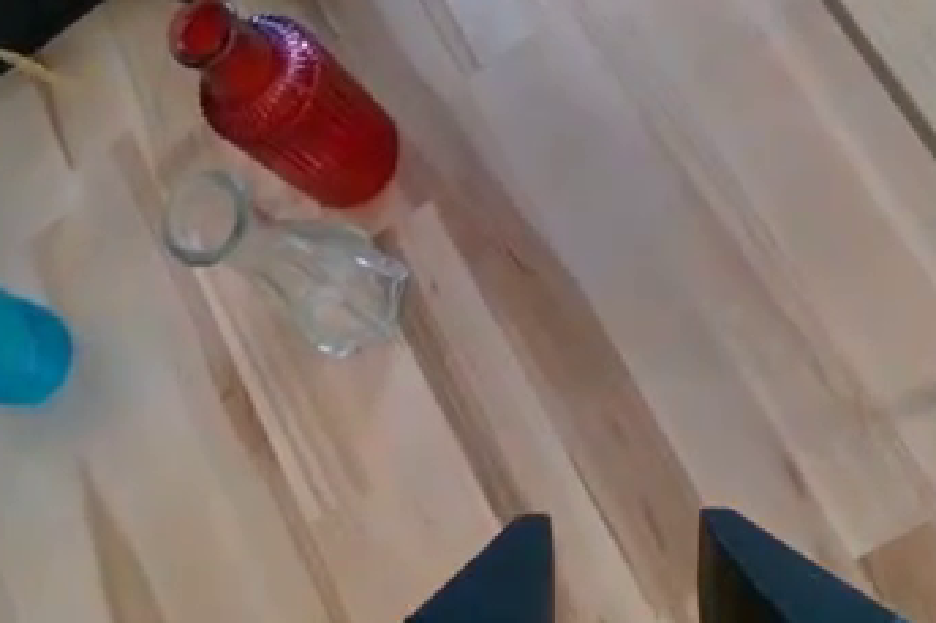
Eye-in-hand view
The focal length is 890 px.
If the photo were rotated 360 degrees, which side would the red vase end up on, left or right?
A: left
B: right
A

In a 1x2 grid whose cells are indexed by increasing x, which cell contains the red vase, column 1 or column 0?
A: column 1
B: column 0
B

